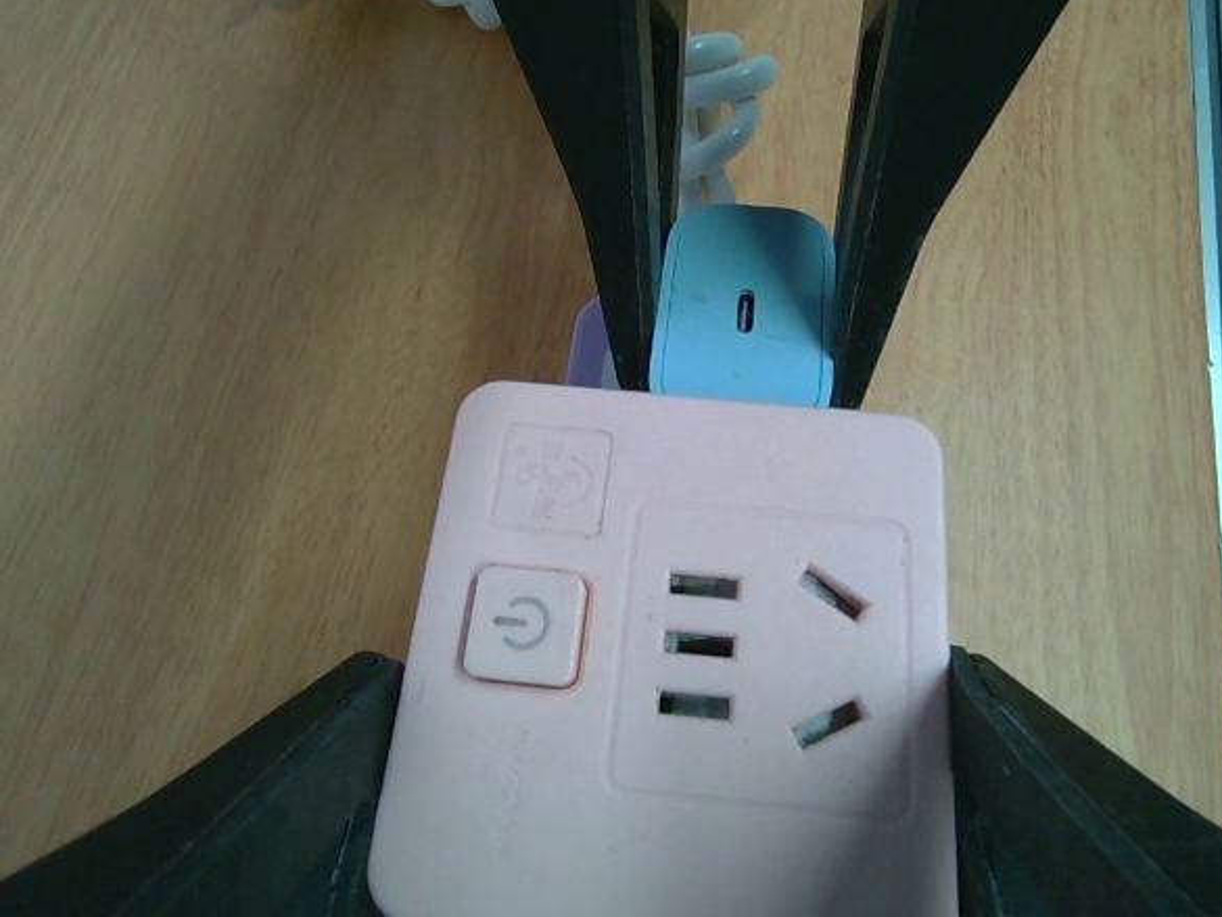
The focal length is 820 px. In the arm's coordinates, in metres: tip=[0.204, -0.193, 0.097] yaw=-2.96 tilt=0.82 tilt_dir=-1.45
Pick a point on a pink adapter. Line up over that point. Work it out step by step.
Pink adapter: pixel (675, 696)
Going straight down, the gripper lands at: (667, 699)
Offset right in the image ≈ 0.000 m
Offset up in the image ≈ 0.001 m
Image right, in the arm's axes = (cos(yaw), sin(yaw)) = (cos(-2.96), sin(-2.96)) = (-0.984, -0.181)
Image up, in the arm's axes = (-sin(yaw), cos(yaw)) = (0.181, -0.984)
Move = offset right × image right + offset up × image up = 0.000 × (-0.984, -0.181) + 0.001 × (0.181, -0.984) = (0.000, -0.001) m
New position = tip + move = (0.204, -0.193) + (0.000, -0.001) = (0.204, -0.194) m
Length of the move = √(0.000² + (-0.001)²) = 0.001 m
Lined up already (within 0.02 m)? 0.001 < 0.02, so yes
